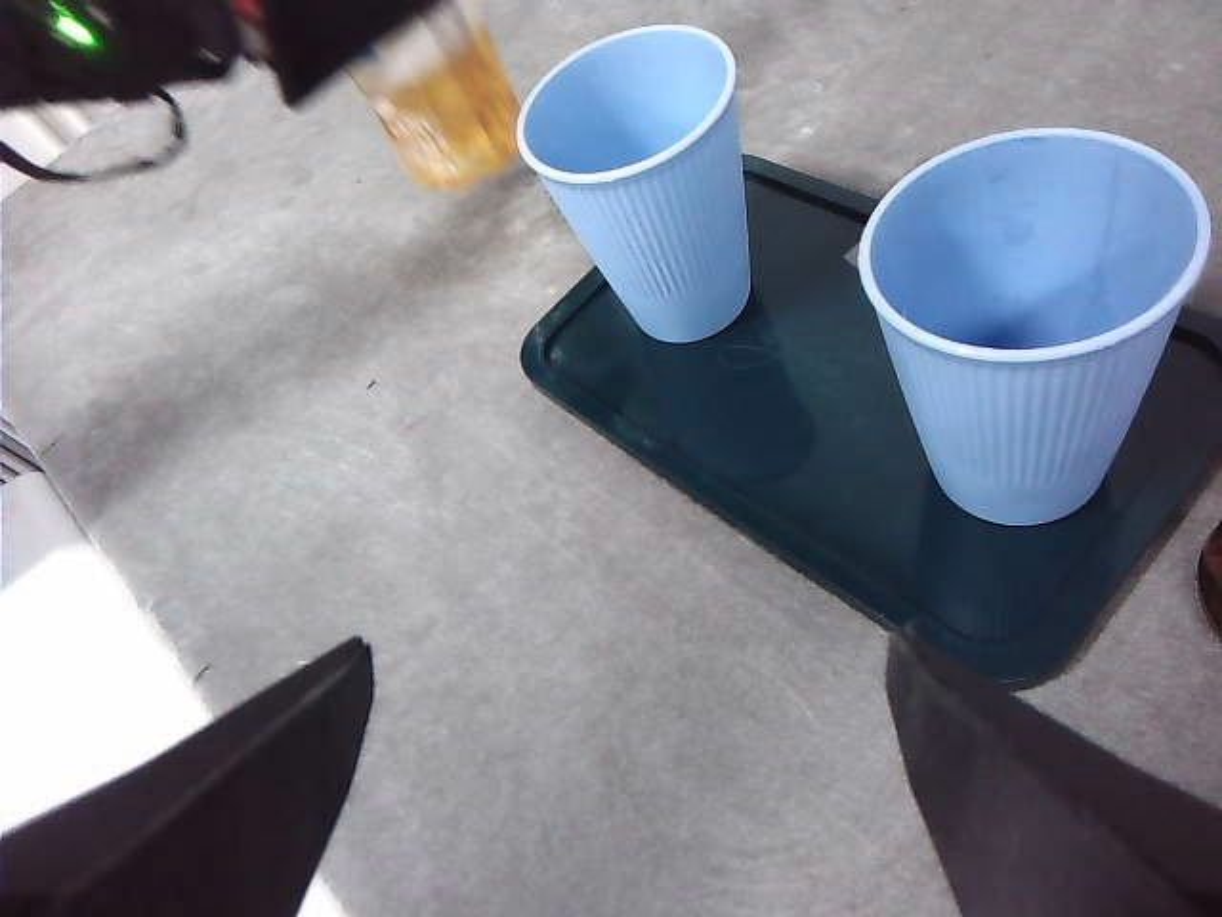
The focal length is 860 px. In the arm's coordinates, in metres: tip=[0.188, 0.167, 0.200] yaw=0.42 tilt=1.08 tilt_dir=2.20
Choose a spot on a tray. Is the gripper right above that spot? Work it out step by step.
Tray: pixel (774, 419)
Spot straight below the gripper: (833, 909)
Error right in the image: about 0.003 m
Error up in the image: about 0.176 m
Image right, in the arm's axes = (cos(yaw), sin(yaw)) = (cos(0.42), sin(0.42)) = (0.913, 0.408)
Image up, in the arm's axes = (-sin(yaw), cos(yaw)) = (-0.408, 0.913)
Move = error right * image right + error up * image up = 0.003 * (0.913, 0.408) + 0.176 * (-0.408, 0.913) = (-0.069, 0.162) m
Target = tip + move = (0.188, 0.167) + (-0.069, 0.162) = (0.119, 0.329) m
Distance to move = sqrt((-0.069)^2 + 0.162^2) = 0.176 m
Lined up (within 0.02 m)? 0.176 >= 0.02, so no
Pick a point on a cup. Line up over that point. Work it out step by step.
Cup: pixel (1033, 258)
Spot straight below the gripper: (833, 909)
Error right in the image: about 0.098 m
Error up in the image: about 0.168 m
Image right, in the arm's axes = (cos(yaw), sin(yaw)) = (cos(0.42), sin(0.42)) = (0.913, 0.408)
Image up, in the arm's axes = (-sin(yaw), cos(yaw)) = (-0.408, 0.913)
Move = error right * image right + error up * image up = 0.098 * (0.913, 0.408) + 0.168 * (-0.408, 0.913) = (0.021, 0.193) m
Target = tip + move = (0.188, 0.167) + (0.021, 0.193) = (0.209, 0.360) m
Distance to move = sqrt(0.021^2 + 0.193^2) = 0.194 m
Already lined up (within 0.02 m)? 0.194 >= 0.02, so no
